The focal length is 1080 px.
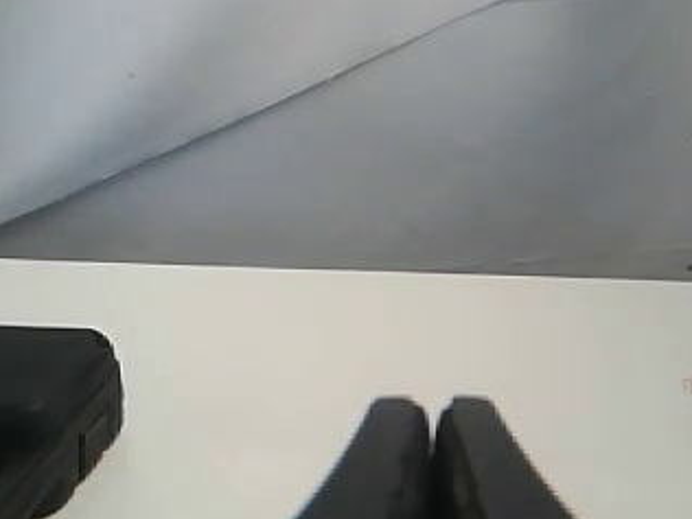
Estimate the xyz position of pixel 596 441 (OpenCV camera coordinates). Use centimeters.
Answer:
(12.5, 9.0, 53.3)

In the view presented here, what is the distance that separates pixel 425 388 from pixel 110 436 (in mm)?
166

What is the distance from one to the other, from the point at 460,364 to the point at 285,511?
6.23 inches

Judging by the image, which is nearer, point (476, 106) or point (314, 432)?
point (314, 432)

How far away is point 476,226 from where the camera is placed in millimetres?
995

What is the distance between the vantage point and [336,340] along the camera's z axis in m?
0.65

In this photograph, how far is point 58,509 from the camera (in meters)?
0.51

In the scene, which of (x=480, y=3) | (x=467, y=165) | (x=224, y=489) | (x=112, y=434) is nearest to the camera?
(x=224, y=489)

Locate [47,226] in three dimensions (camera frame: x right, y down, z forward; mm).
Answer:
(-295, -33, 1093)

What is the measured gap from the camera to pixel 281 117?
98.6cm

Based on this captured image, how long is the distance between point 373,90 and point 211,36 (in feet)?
0.49

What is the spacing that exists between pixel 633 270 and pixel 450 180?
0.19 meters

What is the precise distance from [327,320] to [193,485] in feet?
0.58

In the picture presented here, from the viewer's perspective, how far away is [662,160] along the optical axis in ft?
3.04

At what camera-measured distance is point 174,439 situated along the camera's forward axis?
1.839ft

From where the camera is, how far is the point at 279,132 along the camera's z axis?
3.264 ft

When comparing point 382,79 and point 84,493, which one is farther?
point 382,79

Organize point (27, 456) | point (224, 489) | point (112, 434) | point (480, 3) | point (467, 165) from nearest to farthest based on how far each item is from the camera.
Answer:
1. point (27, 456)
2. point (224, 489)
3. point (112, 434)
4. point (480, 3)
5. point (467, 165)

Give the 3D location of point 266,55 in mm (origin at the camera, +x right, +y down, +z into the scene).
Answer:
(-70, -180, 955)

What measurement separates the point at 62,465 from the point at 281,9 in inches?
20.97

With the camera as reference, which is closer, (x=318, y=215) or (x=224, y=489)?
(x=224, y=489)

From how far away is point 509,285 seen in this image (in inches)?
27.94

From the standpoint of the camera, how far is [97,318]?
698 millimetres
